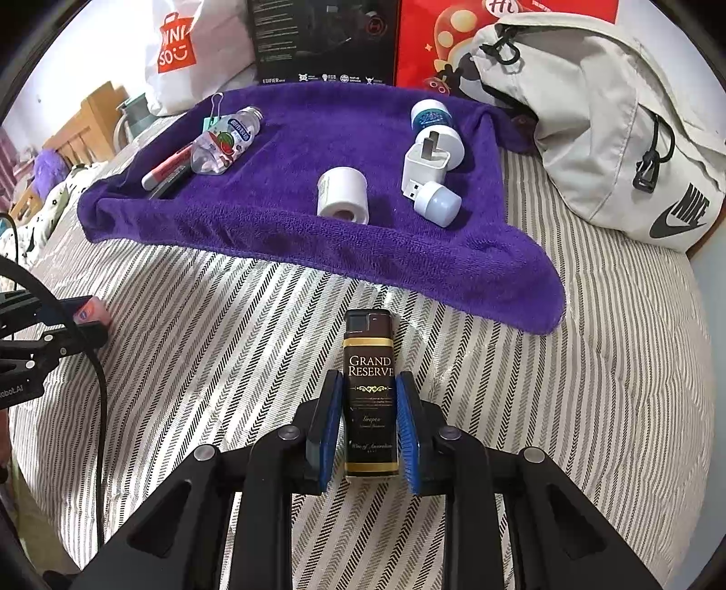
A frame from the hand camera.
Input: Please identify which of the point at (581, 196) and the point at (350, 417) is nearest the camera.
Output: point at (350, 417)
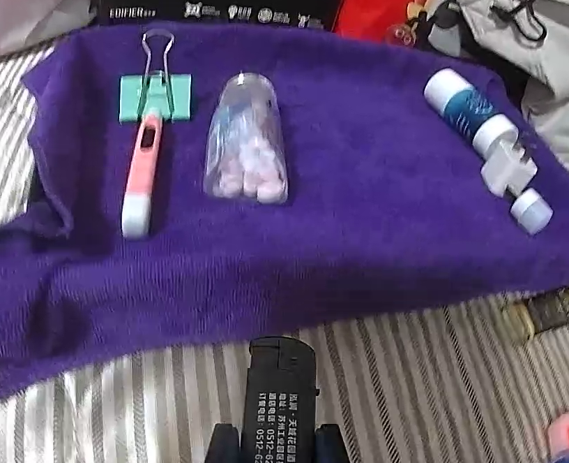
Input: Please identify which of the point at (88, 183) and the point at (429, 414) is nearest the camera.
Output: point at (429, 414)
